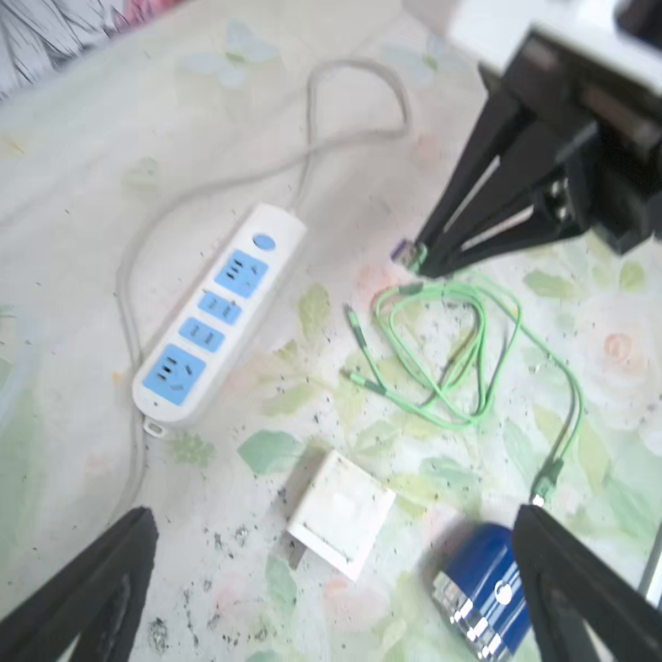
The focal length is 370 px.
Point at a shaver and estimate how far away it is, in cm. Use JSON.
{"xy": [479, 585], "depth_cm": 23.0}
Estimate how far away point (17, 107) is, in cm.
39.6
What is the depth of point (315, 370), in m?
0.309
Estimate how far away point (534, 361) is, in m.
0.326
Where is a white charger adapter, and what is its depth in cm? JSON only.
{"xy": [342, 516], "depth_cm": 24.3}
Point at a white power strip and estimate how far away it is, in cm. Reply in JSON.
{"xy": [223, 313], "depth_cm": 29.2}
